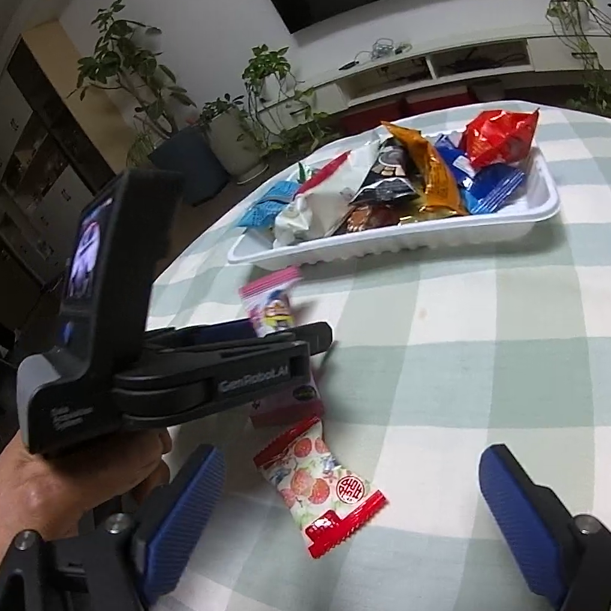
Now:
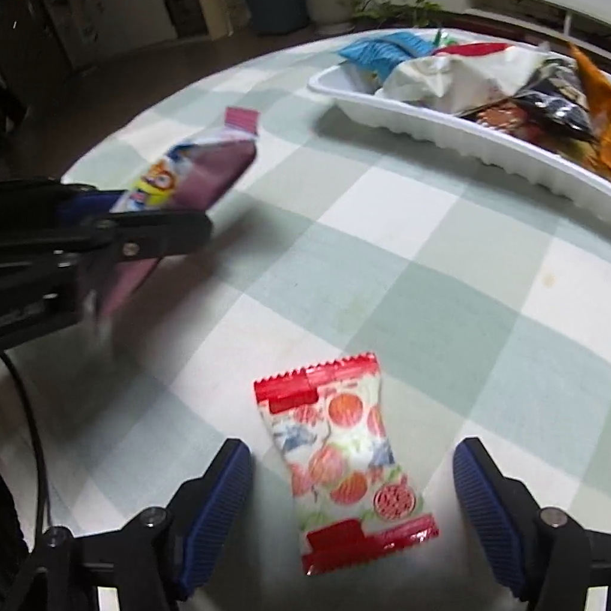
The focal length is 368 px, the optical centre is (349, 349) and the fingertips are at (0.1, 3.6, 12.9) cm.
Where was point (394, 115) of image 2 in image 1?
[289, 256]
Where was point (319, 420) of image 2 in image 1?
[290, 460]
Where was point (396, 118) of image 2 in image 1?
[292, 257]
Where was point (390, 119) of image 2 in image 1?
[289, 259]
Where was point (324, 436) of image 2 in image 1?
[294, 466]
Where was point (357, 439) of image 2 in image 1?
[312, 460]
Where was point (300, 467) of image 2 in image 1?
[286, 489]
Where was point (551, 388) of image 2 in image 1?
[441, 380]
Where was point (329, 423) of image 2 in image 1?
[295, 458]
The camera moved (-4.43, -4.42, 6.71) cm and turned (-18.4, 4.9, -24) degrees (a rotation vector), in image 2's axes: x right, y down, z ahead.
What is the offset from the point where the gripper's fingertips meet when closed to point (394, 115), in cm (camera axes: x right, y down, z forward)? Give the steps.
In image 1: (289, 256)
Lens distortion: too large to triangulate
Depth: about 18.0 cm
Right of the camera: about 2.6 cm
Down from the camera: about -13.5 cm
Offset = (right, down, depth) - fingertips = (2.6, -13.5, 18.0) - (0.1, 3.6, 12.9) = (2.5, -17.1, 5.1) cm
Between the fingers? no
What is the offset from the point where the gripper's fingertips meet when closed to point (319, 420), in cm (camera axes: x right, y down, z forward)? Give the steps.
In image 1: (290, 460)
Lens distortion: small
Without the rotation = (290, 460) rotated by (18.4, -4.9, 24) degrees = (245, 304)
Disparity in y = 304 - 420 = -116 px
Pixels from centre = 304 - 349 = -45 px
Depth = (focal length * move down - pixels from centre * move ahead) / disparity = (368 * (-4.42) - (-45) * 6.71) / (-116) = (-1626.56 - (-301.95)) / (-116) = -1324.61 / (-116) = 11.4 cm
Right of the camera = (x - centre x) * depth / focal length = (319 - 349) * 11.4 / 368 = -0.9 cm
Down from the camera = (y - centre y) * depth / focal length = (420 - 349) * 11.4 / 368 = 2.2 cm
Offset = (right, down, depth) - fingertips = (-0.9, 2.2, 11.4) - (0.1, 3.6, 12.9) = (-1.0, -1.4, -1.5) cm
Between the fingers? maybe
